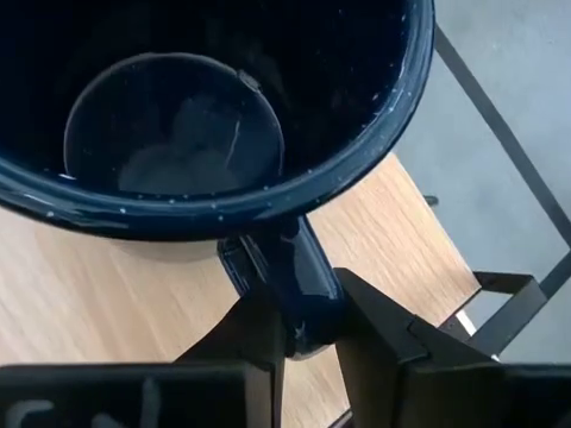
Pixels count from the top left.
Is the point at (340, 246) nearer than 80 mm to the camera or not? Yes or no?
no

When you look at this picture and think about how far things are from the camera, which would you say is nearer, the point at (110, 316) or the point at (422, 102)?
the point at (110, 316)

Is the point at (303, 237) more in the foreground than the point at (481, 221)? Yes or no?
yes

